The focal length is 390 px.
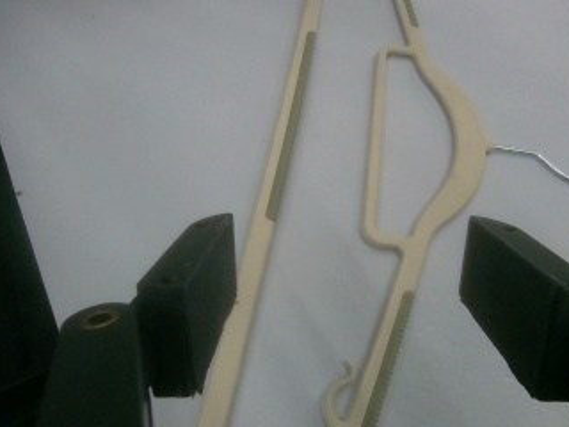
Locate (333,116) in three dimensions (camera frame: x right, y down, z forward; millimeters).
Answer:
(31, -61, 242)

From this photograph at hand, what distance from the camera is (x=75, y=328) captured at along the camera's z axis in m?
0.07

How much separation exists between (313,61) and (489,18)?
0.482 feet

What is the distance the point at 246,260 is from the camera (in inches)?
7.80

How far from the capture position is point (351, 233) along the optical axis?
0.672 ft

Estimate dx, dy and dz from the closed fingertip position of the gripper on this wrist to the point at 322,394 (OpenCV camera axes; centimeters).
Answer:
(0.0, 7.3, 5.9)

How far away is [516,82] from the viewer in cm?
25.5

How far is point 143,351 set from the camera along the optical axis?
0.214 feet

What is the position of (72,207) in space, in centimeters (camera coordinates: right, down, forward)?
(-11.4, -0.3, 21.7)

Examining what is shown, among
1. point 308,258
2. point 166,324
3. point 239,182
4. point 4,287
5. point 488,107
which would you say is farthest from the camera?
point 4,287

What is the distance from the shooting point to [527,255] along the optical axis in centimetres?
7.5

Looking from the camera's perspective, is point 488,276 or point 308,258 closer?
point 488,276

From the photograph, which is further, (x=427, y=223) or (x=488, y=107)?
(x=488, y=107)

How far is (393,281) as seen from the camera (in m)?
0.19

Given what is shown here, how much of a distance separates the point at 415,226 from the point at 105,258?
0.16 m

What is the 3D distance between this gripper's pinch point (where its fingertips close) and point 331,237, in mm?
94

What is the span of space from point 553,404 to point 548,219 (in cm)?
9.7

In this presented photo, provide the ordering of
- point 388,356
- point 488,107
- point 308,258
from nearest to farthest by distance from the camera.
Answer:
point 388,356, point 308,258, point 488,107

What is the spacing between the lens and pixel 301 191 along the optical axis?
21.8cm

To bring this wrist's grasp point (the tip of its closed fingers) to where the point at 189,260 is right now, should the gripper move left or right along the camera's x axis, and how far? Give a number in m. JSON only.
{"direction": "left", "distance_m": 0.036}

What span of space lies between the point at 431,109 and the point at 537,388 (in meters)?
0.21

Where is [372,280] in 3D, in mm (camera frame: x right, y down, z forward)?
(45, 34, 193)

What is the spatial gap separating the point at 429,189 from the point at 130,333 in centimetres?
19.0

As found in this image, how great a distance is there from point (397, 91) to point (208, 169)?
5.24 inches

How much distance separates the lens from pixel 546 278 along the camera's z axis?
0.223 ft

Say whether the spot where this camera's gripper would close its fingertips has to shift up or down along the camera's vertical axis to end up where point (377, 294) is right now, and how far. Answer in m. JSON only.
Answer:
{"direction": "down", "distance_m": 0.034}

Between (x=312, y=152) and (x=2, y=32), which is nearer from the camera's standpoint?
(x=312, y=152)
